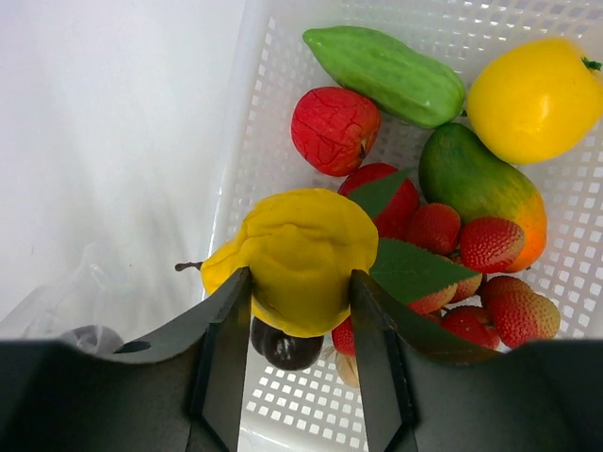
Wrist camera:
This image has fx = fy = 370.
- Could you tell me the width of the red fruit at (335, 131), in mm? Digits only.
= 65
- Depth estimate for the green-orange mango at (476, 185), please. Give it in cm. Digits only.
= 25.7
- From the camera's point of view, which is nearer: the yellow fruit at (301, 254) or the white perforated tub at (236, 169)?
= yellow fruit
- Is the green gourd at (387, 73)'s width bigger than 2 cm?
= Yes.
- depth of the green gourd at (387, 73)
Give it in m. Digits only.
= 0.270
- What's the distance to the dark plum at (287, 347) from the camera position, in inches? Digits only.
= 11.8
